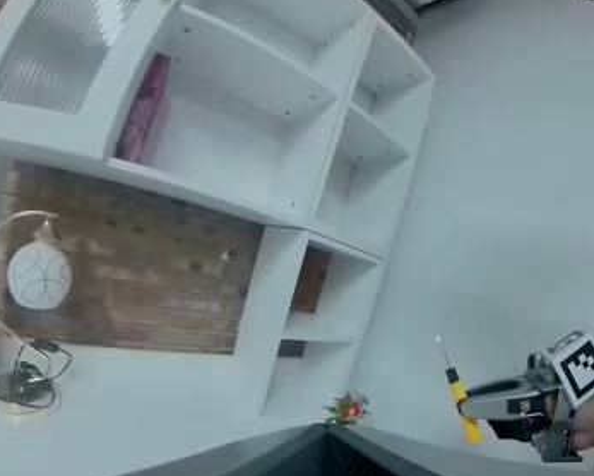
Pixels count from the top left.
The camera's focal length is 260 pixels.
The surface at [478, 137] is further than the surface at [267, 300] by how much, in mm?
Around 112 mm deeper.
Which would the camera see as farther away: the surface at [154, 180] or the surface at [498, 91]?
The surface at [498, 91] is the more distant one.
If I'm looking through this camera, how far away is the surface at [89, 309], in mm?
615 mm from the camera.
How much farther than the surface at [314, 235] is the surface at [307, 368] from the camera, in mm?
The gap is 249 mm.
